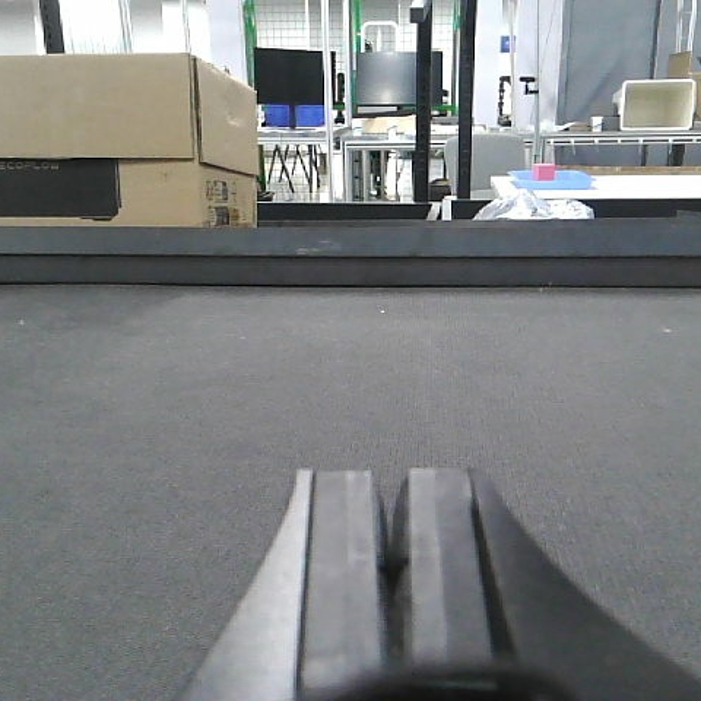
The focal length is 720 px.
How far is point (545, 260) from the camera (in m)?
0.901
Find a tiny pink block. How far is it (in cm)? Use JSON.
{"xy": [542, 171], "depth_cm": 221.3}
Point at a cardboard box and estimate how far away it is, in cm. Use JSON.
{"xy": [136, 139], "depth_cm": 92.4}
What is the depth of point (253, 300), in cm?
88.4
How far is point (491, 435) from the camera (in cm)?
52.3
